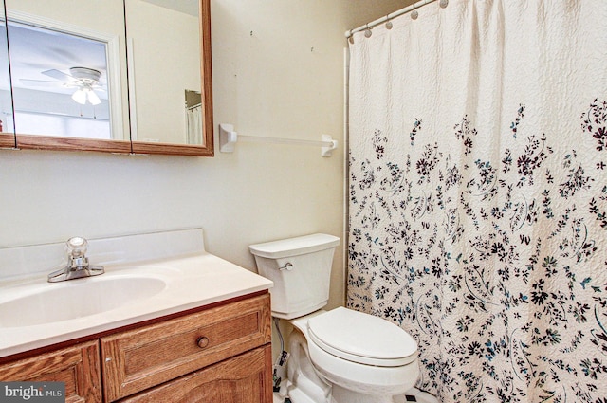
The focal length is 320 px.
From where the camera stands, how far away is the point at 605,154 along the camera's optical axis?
3.48ft

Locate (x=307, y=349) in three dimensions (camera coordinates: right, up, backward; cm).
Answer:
(2, -69, -149)

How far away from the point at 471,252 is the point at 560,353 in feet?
1.50

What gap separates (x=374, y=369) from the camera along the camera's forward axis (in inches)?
45.0

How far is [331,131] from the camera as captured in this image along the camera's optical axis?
1849 millimetres

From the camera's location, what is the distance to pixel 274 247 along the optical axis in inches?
57.7

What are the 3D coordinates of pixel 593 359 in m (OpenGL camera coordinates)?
(1.02, -0.56, -1.12)

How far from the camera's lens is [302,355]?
61.6 inches

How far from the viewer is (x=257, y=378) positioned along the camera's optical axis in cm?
101

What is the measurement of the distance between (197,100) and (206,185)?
35cm

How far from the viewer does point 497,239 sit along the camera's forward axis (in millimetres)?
1310

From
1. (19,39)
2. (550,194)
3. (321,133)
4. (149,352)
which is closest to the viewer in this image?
(149,352)

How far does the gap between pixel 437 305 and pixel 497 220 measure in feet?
1.63

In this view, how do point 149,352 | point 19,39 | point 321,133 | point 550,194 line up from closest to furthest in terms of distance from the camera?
point 149,352, point 19,39, point 550,194, point 321,133

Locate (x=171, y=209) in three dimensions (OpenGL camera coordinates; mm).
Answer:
(-539, -31, -1298)

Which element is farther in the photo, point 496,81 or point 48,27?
point 496,81

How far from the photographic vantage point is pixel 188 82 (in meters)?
1.28

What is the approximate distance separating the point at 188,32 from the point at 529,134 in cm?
138

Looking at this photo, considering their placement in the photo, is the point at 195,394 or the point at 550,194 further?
the point at 550,194

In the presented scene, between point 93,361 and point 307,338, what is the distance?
0.85m

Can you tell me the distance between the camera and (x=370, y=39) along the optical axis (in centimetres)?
173

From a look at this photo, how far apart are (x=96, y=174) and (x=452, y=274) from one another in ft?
4.87
